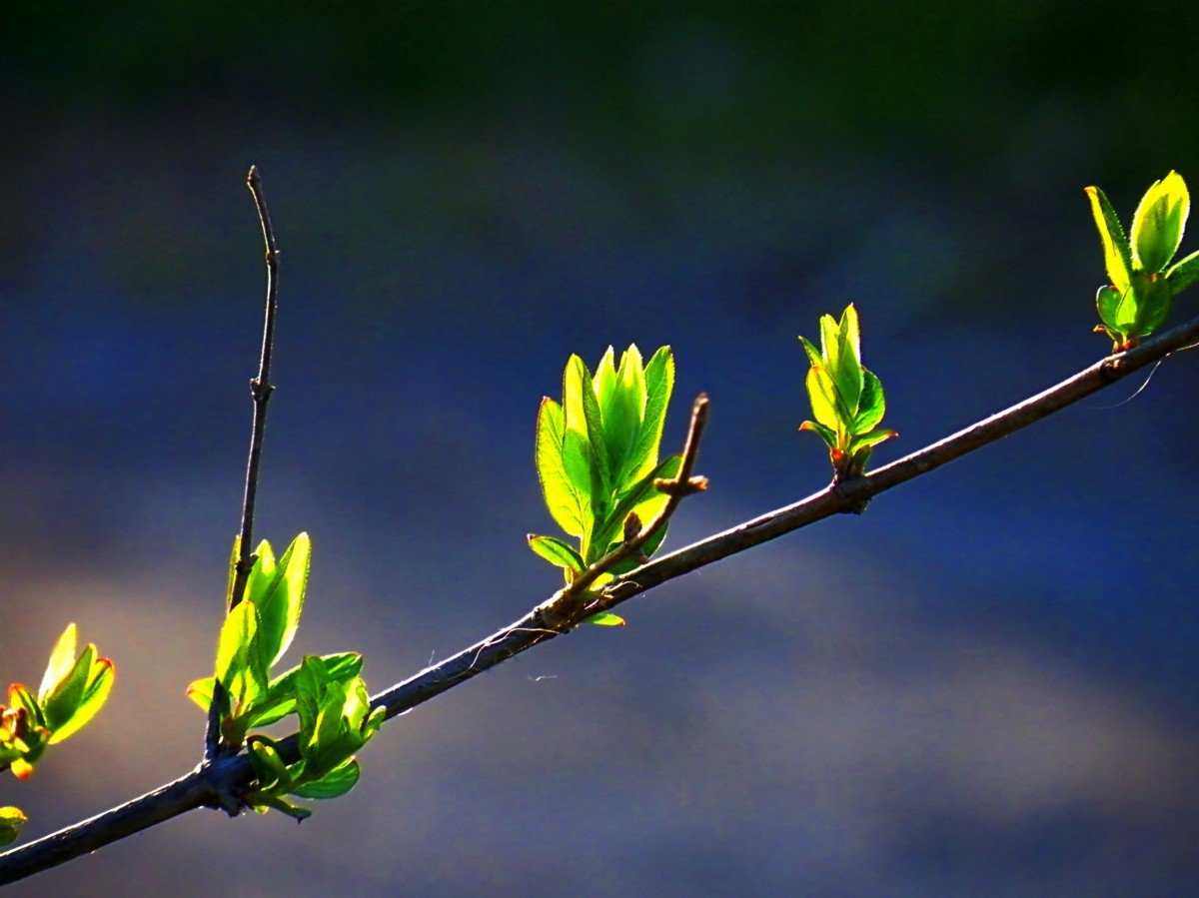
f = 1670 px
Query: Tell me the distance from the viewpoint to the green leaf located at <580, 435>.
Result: Looks like 187mm.
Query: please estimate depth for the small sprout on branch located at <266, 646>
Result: 191mm from the camera.
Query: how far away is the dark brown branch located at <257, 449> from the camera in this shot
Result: The dark brown branch located at <257, 449> sits about 200mm away.
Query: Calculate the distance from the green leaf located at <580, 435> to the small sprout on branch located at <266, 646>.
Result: It comes to 43mm.
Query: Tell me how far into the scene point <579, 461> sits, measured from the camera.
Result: 187mm, roughly.
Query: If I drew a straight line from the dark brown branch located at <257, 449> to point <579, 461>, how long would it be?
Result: Around 41mm.
